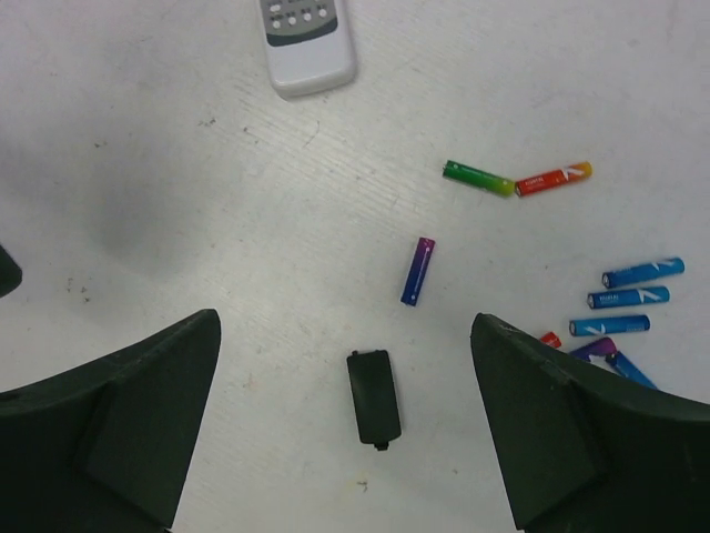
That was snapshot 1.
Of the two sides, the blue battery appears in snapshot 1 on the right.
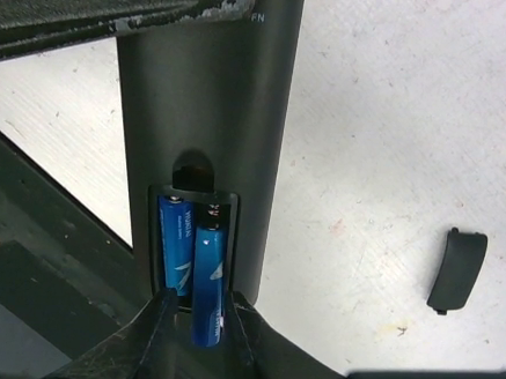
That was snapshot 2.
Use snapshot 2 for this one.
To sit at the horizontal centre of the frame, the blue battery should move right.
